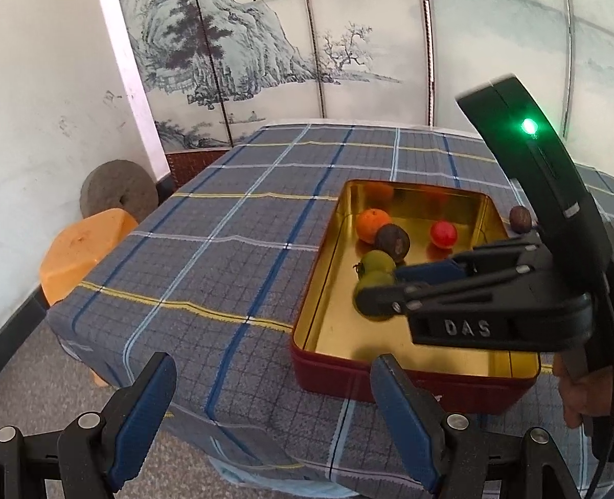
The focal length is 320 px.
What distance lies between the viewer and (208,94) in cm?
134.2

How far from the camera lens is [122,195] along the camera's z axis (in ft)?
4.671

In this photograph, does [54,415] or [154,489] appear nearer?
[154,489]

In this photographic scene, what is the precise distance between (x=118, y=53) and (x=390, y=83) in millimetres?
1419

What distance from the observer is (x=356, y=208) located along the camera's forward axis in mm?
371

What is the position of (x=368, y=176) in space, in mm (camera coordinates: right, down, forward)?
(95, -112, 468)

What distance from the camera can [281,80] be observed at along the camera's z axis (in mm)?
1209

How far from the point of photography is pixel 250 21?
105.8 centimetres

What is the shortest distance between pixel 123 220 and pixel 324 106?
900mm

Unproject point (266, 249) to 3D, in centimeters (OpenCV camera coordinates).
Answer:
(-4.5, 0.0, 34.9)

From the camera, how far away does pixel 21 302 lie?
1001 millimetres

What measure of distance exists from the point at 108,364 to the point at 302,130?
0.603m

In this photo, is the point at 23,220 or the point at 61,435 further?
the point at 23,220

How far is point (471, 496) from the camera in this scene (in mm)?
44

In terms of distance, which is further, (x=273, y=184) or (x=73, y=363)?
(x=73, y=363)

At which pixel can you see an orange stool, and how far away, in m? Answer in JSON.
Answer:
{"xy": [87, 254], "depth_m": 0.671}

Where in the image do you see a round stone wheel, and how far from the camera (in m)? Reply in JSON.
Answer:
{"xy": [117, 187], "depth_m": 1.395}

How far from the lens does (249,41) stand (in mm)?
1122

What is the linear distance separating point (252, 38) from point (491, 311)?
1.398m
